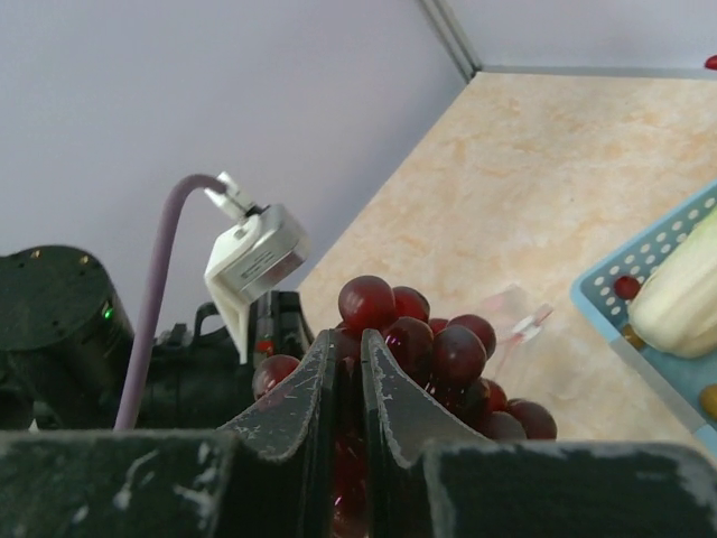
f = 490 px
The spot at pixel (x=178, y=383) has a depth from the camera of 10.2 in.
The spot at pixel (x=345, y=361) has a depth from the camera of 4.9 in.
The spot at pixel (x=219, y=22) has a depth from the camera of 26.3 in.
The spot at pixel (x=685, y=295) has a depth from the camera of 13.8 in.
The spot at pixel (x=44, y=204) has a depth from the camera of 25.3 in.
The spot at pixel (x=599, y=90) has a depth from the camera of 24.8 in.
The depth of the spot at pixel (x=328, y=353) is 4.7 in.
